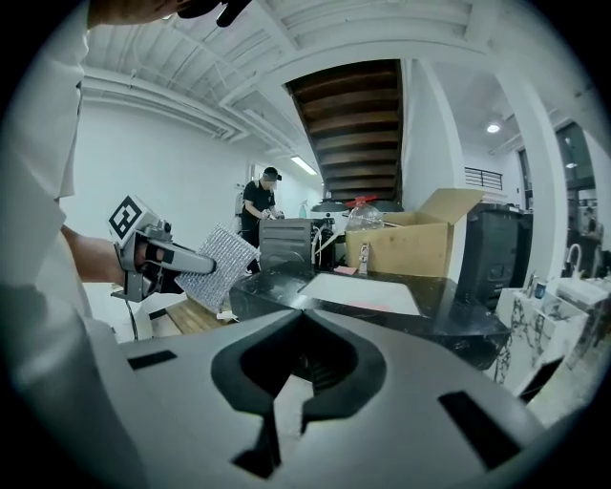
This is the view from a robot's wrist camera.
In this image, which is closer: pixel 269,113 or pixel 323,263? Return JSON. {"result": "pixel 323,263"}
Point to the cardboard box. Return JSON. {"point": [402, 243]}
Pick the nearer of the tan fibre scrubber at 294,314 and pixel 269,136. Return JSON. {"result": null}
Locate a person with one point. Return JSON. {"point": [260, 206]}
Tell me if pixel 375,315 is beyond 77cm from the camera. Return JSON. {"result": false}
